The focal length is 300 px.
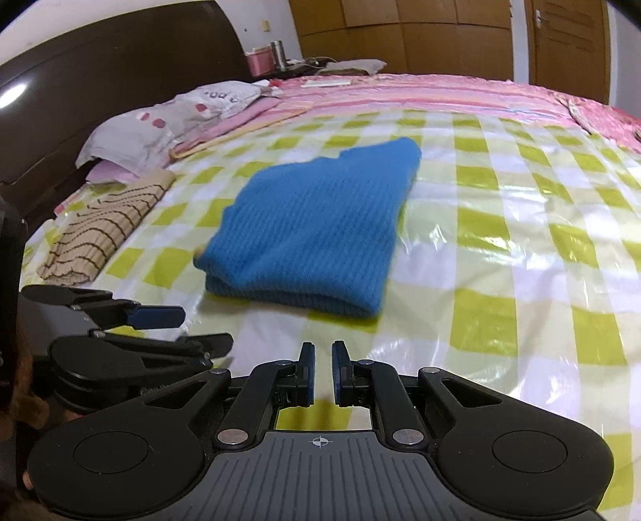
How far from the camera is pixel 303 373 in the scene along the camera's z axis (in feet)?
0.312

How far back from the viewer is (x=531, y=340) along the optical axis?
0.178m

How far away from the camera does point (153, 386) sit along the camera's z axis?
11.2cm

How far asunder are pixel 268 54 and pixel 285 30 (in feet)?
2.423

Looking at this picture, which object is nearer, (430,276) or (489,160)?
(430,276)

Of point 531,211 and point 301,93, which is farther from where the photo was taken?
point 301,93

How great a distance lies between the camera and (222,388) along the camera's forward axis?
0.079 meters

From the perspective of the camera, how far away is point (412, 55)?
1704 millimetres

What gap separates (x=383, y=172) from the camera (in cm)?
27.7

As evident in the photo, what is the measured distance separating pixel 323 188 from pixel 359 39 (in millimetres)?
2291

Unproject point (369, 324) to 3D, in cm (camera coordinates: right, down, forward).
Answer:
(3.6, 3.6, 22.2)

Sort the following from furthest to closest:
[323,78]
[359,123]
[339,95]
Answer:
1. [323,78]
2. [339,95]
3. [359,123]

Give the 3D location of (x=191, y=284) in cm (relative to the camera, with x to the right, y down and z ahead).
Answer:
(-13.7, 0.8, 29.4)

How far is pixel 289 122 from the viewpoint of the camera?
0.701m

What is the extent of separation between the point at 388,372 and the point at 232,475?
0.060 m

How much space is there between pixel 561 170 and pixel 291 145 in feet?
1.533

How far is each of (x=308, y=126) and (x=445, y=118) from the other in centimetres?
29.8

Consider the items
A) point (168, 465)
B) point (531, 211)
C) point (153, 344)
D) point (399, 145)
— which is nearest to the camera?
point (168, 465)

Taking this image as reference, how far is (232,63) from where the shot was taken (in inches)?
47.39

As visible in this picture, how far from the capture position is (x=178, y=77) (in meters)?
0.949

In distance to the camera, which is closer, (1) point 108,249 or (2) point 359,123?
(1) point 108,249

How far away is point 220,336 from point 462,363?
0.167 metres

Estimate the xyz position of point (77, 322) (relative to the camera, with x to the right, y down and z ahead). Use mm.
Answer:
(-140, 26, 127)
